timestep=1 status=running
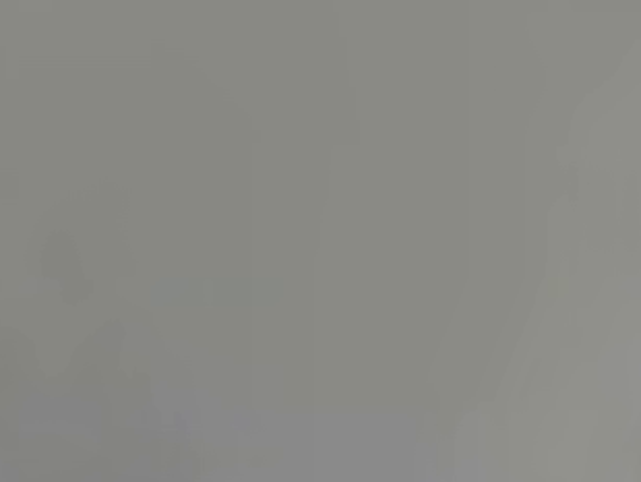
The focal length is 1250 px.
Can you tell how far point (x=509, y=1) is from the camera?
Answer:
around 15.6 in
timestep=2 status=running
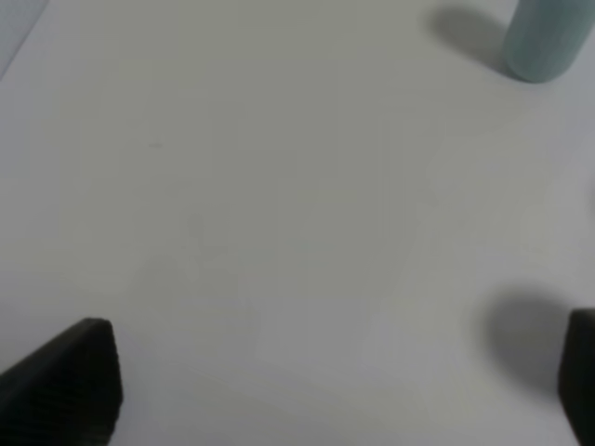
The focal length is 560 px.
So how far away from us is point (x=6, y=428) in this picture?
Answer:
around 3.3 in
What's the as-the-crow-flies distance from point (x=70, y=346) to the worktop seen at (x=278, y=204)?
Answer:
around 10.5 in
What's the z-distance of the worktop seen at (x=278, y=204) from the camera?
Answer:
around 14.5 in
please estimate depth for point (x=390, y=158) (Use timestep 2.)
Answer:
around 14.9 in
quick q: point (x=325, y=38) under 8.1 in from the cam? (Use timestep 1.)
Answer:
no
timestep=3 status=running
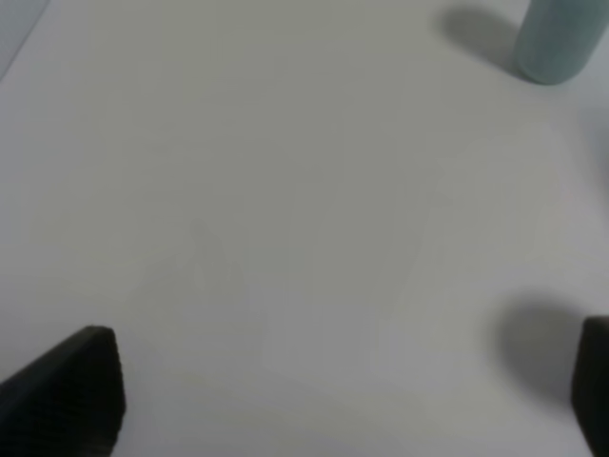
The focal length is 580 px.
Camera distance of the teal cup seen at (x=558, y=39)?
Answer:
around 13.9 in
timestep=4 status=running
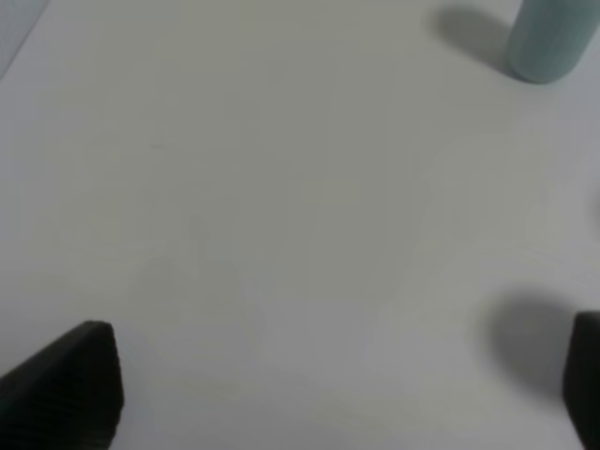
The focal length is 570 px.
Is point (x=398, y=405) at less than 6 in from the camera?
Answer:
no
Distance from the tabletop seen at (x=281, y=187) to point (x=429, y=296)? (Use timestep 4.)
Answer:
around 4.6 in
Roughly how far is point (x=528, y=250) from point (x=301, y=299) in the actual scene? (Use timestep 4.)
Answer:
around 5.4 in
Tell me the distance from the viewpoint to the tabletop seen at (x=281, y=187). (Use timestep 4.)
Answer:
around 14.4 in
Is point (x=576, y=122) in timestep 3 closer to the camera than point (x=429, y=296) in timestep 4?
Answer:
no
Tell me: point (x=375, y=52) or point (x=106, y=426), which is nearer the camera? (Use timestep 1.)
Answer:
point (x=106, y=426)
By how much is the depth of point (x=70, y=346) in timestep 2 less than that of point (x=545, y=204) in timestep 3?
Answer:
9.9 in
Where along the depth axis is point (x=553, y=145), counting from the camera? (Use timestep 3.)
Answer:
around 14.9 in
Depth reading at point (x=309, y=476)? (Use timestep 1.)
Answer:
around 12.8 in
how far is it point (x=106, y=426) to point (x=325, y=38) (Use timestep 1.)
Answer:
around 5.5 in
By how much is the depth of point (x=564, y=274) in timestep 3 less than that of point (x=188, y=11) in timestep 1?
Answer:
2.7 in
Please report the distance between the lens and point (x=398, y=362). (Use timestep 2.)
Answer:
around 12.3 in
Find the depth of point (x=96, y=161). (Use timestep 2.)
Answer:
around 15.5 in
